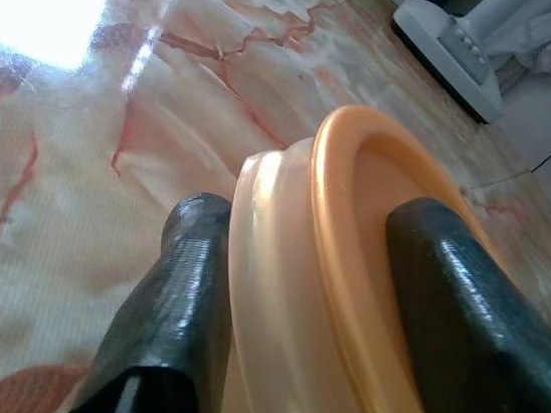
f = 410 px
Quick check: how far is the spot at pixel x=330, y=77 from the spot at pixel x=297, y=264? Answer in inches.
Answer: approx. 11.0in
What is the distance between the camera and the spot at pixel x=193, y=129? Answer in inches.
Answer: approx. 7.2in
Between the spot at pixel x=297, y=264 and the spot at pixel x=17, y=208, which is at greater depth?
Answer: the spot at pixel x=17, y=208
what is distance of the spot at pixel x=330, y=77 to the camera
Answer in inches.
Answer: approx. 12.8in
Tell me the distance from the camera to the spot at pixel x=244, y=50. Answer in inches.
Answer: approx. 10.1in
